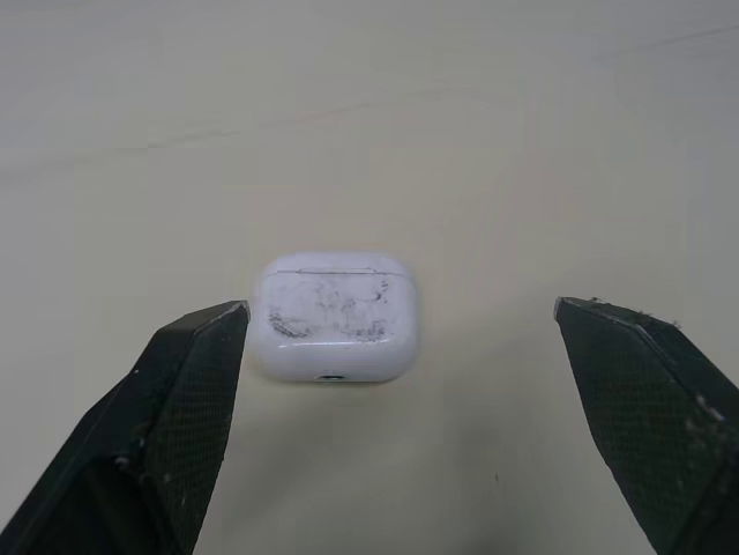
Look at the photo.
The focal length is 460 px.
Check whether the distance from the camera to the surface at (188,333) exceeds 4 cm. Answer in JSON. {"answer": true}
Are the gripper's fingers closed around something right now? No, they're open.
If I'm looking through this camera, how far away is the earbud case @ (334,315)? (in cm) Roughly is fine. Answer in JSON. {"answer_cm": 13}
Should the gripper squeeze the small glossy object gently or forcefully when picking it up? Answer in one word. Gently
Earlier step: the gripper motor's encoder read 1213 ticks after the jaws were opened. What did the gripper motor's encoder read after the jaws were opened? The encoder read 1213 ticks.
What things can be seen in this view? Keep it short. A scuffed white earbud case, a pale surface and two dark gripper fingers.
